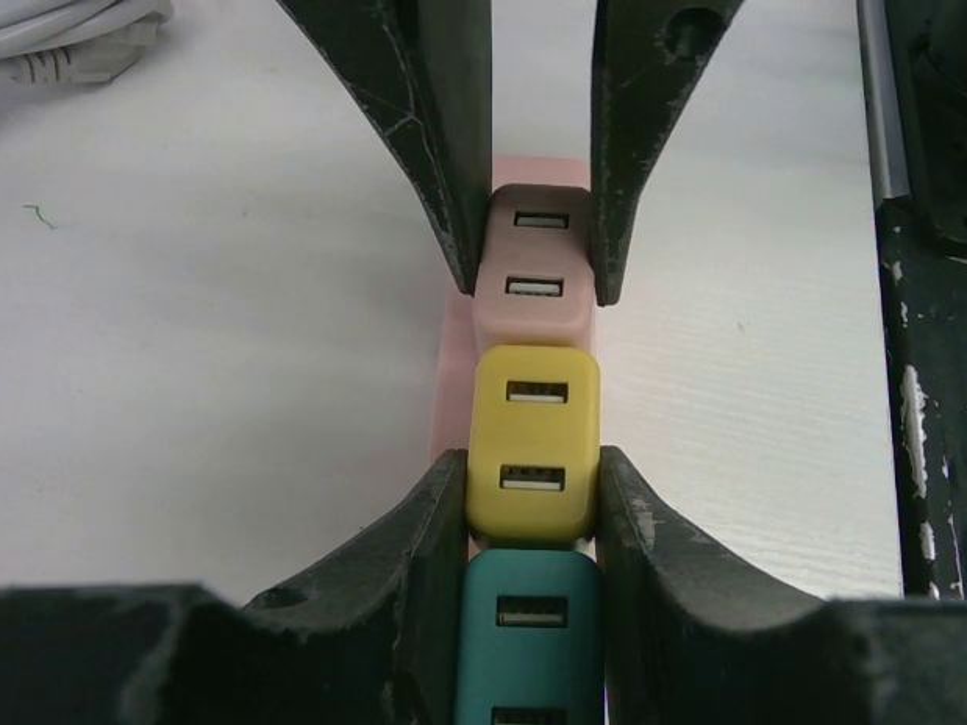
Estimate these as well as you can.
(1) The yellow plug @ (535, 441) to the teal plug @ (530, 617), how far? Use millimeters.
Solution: 33
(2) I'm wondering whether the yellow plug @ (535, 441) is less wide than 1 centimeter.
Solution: no
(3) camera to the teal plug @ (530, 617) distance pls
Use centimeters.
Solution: 12
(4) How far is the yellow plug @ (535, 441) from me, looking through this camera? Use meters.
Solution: 0.13
